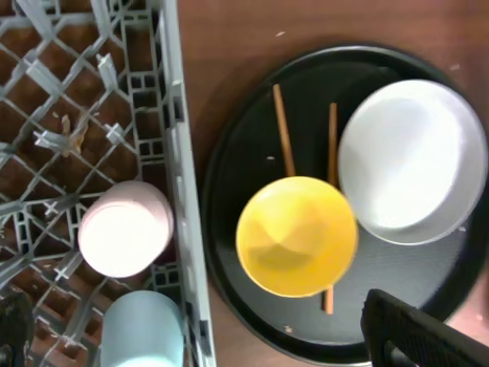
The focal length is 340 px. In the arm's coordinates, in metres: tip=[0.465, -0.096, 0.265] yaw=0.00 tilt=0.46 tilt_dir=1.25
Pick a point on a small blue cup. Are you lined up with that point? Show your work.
Small blue cup: pixel (142, 330)
Spot straight below the gripper: (165, 230)
Gap right in the image ≈ -0.016 m
Gap up in the image ≈ -0.078 m
Image right, in the arm's axes = (cos(yaw), sin(yaw)) = (cos(0.00), sin(0.00)) = (1.000, 0.000)
Image up, in the arm's axes = (-sin(yaw), cos(yaw)) = (0.000, 1.000)
Move = gap right * image right + gap up * image up = -0.016 * (1.000, 0.000) + (-0.078) * (0.000, 1.000) = (-0.016, -0.078) m
Target = tip + move = (0.465, -0.096) + (-0.016, -0.078) = (0.449, -0.174) m
Length of the move = sqrt((-0.016)^2 + (-0.078)^2) = 0.080 m
Lined up (within 0.02 m)? 0.080 >= 0.02, so no
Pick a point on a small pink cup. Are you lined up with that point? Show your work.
Small pink cup: pixel (125, 229)
Spot straight below the gripper: (165, 230)
Gap right in the image ≈ -0.029 m
Gap up in the image ≈ 0.003 m
Image right, in the arm's axes = (cos(yaw), sin(yaw)) = (cos(0.00), sin(0.00)) = (1.000, 0.000)
Image up, in the arm's axes = (-sin(yaw), cos(yaw)) = (0.000, 1.000)
Move = gap right * image right + gap up * image up = -0.029 * (1.000, 0.000) + 0.003 * (0.000, 1.000) = (-0.029, 0.003) m
Target = tip + move = (0.465, -0.096) + (-0.029, 0.003) = (0.436, -0.093) m
Length of the move = sqrt((-0.029)^2 + 0.003^2) = 0.029 m
Lined up (within 0.02 m)? 0.029 >= 0.02, so no
